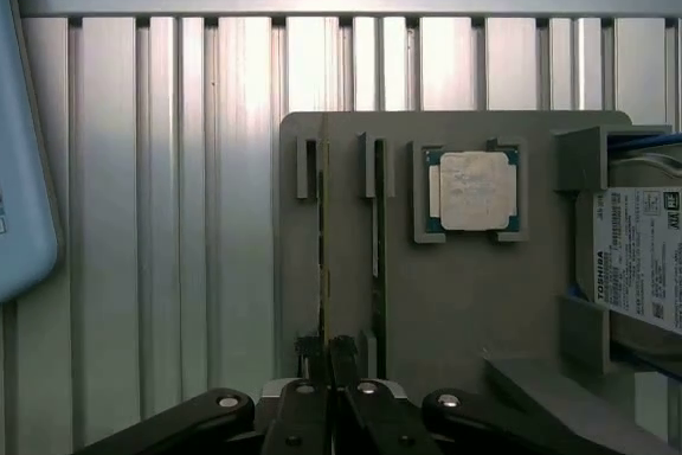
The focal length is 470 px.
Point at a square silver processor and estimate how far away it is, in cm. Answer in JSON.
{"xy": [473, 183], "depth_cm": 25.6}
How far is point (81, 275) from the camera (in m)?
0.271
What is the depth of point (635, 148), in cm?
22.3
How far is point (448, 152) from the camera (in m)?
0.257
